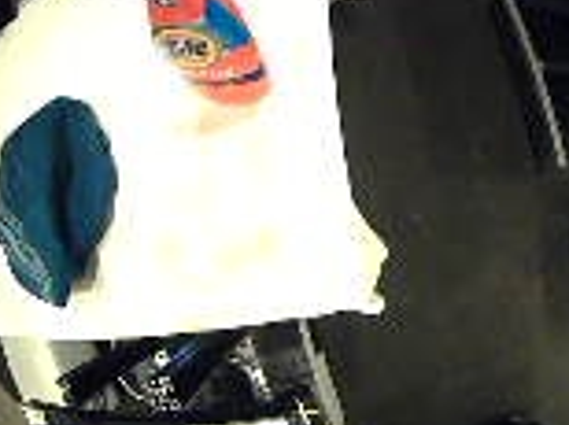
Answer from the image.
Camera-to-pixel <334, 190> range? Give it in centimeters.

33.0

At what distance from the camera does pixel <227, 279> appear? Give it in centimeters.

34.9

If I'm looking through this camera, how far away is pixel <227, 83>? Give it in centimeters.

30.6

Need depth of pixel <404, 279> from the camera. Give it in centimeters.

92.8

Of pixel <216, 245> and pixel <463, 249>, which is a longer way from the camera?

pixel <463, 249>

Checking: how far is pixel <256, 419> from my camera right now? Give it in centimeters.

28.4

